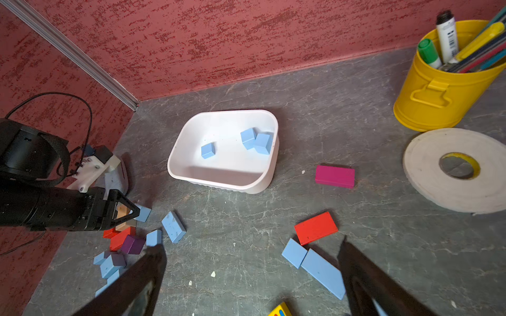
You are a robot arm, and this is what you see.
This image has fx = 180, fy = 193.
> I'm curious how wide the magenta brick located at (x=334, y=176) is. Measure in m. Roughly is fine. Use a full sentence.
The estimated width of the magenta brick located at (x=334, y=176) is 0.04m.
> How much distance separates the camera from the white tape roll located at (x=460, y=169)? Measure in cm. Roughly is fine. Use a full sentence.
From the lens, the white tape roll located at (x=460, y=169) is about 26cm away.
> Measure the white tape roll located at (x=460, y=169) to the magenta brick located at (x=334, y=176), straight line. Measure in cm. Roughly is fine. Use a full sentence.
The estimated distance from the magenta brick located at (x=334, y=176) to the white tape roll located at (x=460, y=169) is 17cm.
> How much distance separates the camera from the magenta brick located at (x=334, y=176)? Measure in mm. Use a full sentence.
The camera sees the magenta brick located at (x=334, y=176) at a depth of 306mm.
